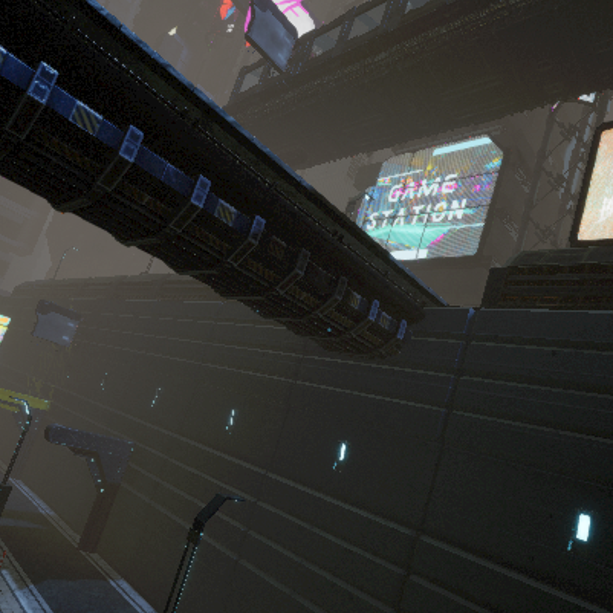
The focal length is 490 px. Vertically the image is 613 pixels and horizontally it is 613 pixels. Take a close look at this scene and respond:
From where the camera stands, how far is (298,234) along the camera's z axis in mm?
10733

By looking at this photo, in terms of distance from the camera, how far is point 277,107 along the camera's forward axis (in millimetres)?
27330

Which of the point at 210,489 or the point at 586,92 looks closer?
the point at 210,489

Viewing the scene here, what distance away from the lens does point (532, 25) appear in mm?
17924

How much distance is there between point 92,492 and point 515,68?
26.1 meters

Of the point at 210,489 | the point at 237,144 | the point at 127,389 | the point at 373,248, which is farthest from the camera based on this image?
the point at 127,389

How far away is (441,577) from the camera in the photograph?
34.1 ft

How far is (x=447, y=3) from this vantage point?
19.5 metres

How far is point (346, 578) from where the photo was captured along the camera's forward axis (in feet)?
39.6

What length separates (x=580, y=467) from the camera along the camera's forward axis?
9478 millimetres

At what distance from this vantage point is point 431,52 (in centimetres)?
2054

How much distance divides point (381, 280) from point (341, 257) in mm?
1509

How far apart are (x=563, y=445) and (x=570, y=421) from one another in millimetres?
553

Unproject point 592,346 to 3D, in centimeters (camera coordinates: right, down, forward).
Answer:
(631, 90, 1044)

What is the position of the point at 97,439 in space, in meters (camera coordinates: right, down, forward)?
(-8.89, 5.75, 20.79)

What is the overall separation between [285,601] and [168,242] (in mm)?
10233

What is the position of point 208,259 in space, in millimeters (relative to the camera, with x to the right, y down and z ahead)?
(-1953, -897, 10190)

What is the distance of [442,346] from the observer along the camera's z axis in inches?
512

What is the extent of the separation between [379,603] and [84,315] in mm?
27355

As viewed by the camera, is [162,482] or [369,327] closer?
[369,327]

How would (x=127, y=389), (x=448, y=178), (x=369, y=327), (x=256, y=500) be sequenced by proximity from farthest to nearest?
(x=448, y=178) → (x=127, y=389) → (x=256, y=500) → (x=369, y=327)

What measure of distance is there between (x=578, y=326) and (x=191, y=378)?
15177 mm

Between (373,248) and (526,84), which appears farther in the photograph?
(526,84)
